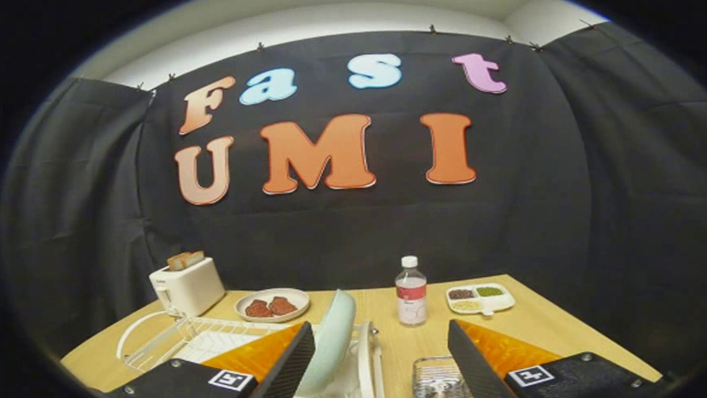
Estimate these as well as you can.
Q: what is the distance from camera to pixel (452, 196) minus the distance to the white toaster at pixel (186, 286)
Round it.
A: 16 centimeters
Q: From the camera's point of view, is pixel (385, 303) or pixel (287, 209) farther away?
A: pixel (287, 209)
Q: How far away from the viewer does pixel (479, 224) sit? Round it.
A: 69 centimeters
